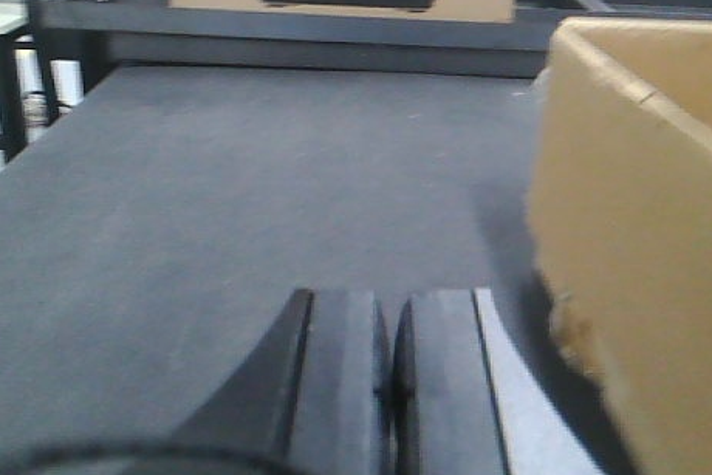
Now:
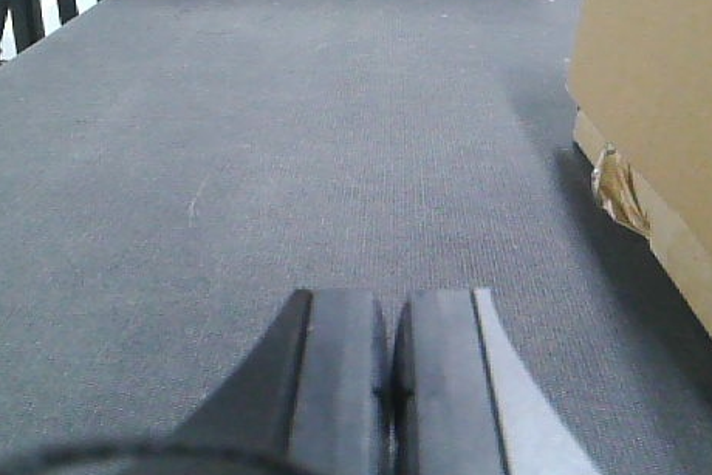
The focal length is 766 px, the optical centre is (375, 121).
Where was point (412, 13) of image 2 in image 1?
[385, 112]
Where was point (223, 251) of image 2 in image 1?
hidden
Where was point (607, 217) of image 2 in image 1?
[562, 363]
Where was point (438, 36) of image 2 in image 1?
[410, 141]
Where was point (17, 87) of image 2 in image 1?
[6, 213]
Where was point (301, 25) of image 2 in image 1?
[278, 129]
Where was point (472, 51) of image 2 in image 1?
[442, 159]
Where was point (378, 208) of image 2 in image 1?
hidden
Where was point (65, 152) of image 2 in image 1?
[55, 296]
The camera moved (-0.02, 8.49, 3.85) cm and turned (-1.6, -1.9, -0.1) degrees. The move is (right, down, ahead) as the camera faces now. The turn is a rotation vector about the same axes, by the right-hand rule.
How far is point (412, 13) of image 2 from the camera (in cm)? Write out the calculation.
Same point in image 1: (385, 112)
Lens distortion: small
With the camera's turn undone = (385, 112) rotated by (1.6, 1.9, 0.1) degrees = (410, 91)
Parallax in y = 91 - 13 = 78 px
Pixels from centre = 91 - 121 = -30 px
Depth = (focal length × move down - pixels from centre × move ahead) / parallax = (766 × 8.49 - (-30) × 3.85) / 78 = (6503.34 - (-115.5)) / 78 = 6618.84 / 78 = 84.9 cm
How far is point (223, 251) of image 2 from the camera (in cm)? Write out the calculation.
Same point in image 1: hidden, so can't triangulate
Estimated depth ≈ 40.6 cm
